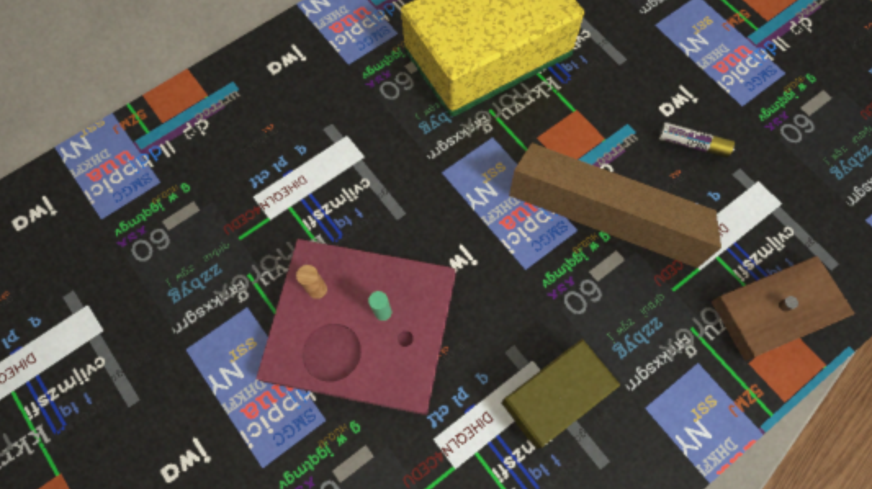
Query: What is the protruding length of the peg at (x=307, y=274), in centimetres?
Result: 2.6 cm
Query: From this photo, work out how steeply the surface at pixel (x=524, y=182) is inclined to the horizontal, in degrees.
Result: 88 degrees
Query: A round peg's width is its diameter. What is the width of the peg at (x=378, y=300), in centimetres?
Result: 1.0 cm
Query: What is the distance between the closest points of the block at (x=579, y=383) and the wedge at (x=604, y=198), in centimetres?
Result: 7.4 cm
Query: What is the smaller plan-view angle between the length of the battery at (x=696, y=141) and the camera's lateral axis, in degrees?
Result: 18 degrees
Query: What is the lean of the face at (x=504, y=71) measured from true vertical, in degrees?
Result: 0 degrees
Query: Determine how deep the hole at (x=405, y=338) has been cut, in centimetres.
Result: 0.5 cm
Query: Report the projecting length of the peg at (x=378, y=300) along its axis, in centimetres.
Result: 2.4 cm
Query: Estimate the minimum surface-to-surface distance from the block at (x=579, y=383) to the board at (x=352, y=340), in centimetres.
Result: 3.9 cm
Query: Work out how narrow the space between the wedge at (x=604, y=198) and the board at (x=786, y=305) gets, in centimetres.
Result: 2.1 cm
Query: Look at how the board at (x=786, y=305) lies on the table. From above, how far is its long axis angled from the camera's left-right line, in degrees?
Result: 22 degrees
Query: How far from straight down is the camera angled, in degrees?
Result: 22 degrees
